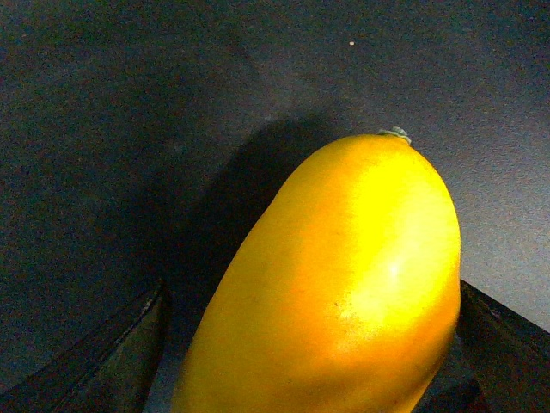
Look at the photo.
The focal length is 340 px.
Prompt: how much do we shift the wrist sideways to center the fingers on the mango located at (344, 292)
Response: Right by 6 millimeters.

Prompt: Estimate depth: the mango located at (344, 292).
1) 221 millimeters
2) 102 millimeters
3) 69 millimeters
4) 150 millimeters
Response: 3

